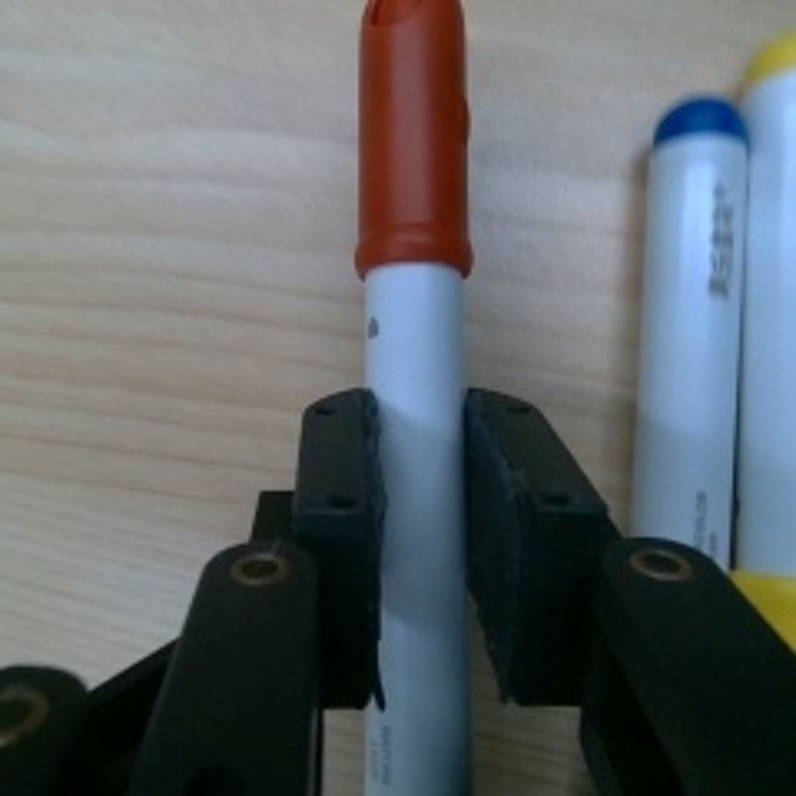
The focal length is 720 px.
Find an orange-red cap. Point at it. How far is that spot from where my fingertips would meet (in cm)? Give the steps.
Where the fingertips would meet: pixel (410, 440), depth ≈ 11.2 cm
Orange-red cap: pixel (416, 124), depth ≈ 9.3 cm
Ahead = object depth - fingertip depth = 9.3 - 11.2 = -1.9 cm
Right of the fingertips ≈ -0.1 cm
Down from the fingertips ≈ -4.2 cm
Total distance = √(ahead² + right² + down²) = √((-1.9)² + (-0.1)² + (-4.2)²) = 4.6 cm
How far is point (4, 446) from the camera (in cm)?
13.4
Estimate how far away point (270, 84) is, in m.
0.14
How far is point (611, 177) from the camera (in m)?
0.13
